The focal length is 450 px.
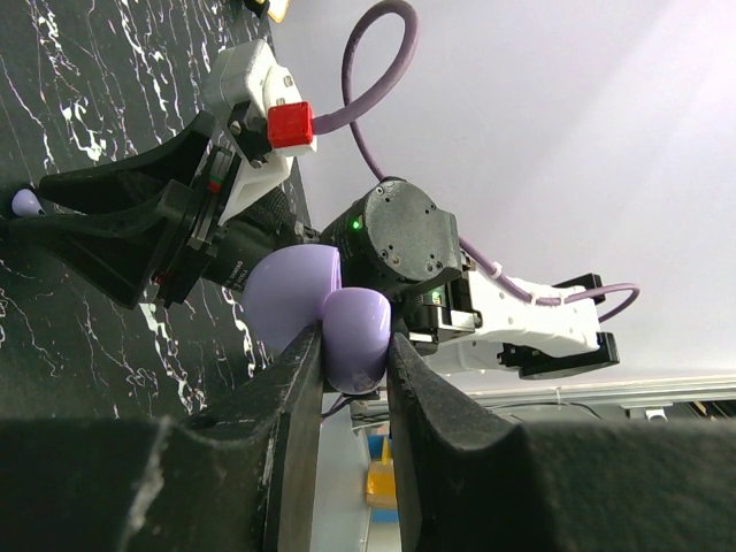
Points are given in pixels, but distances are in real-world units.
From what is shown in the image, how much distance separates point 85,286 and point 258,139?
195mm

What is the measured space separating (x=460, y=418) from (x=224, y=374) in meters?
0.45

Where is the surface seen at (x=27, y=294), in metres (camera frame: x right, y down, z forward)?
(-0.197, 0.009, 0.263)

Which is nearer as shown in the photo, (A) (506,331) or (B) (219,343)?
(A) (506,331)

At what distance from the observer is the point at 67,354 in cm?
28.6

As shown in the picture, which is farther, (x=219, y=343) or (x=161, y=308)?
(x=219, y=343)

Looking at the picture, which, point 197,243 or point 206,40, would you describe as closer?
point 197,243

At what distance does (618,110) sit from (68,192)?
32.58 inches

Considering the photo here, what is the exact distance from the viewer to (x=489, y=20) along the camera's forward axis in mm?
748

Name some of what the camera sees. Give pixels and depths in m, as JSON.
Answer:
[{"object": "purple case", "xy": [286, 303], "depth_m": 0.155}]

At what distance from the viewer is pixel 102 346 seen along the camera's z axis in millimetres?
316

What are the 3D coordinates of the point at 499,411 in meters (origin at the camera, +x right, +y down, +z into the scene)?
(0.300, 0.282, 0.962)

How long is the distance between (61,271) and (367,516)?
3.144ft

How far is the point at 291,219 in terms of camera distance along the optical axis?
27.8cm

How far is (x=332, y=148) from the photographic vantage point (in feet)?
2.80

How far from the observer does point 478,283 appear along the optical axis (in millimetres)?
354

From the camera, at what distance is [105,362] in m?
0.32

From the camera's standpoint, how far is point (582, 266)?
873mm
